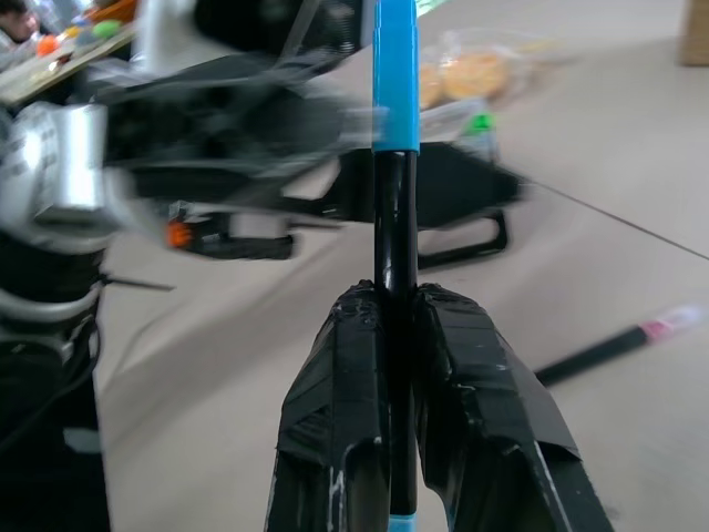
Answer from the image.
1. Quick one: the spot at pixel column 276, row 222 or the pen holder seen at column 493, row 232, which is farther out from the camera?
the pen holder seen at column 493, row 232
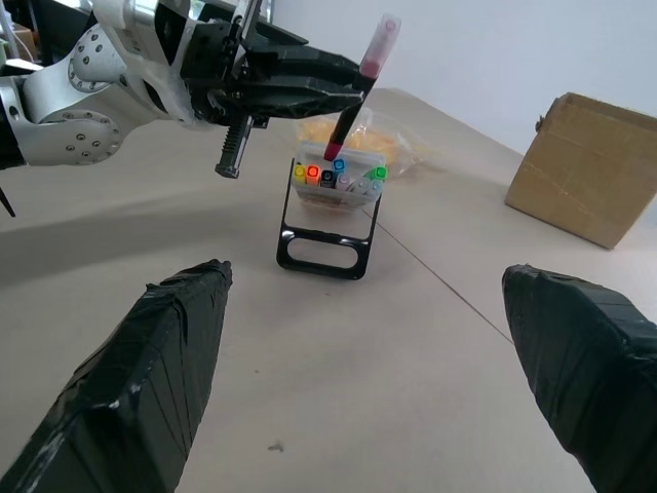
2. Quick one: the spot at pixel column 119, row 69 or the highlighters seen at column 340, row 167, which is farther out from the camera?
the highlighters seen at column 340, row 167
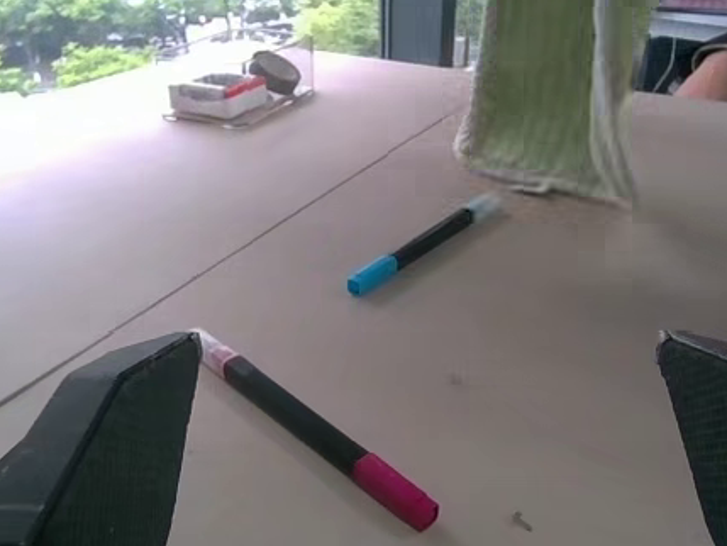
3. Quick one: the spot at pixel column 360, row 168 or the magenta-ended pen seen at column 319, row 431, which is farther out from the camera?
the spot at pixel column 360, row 168
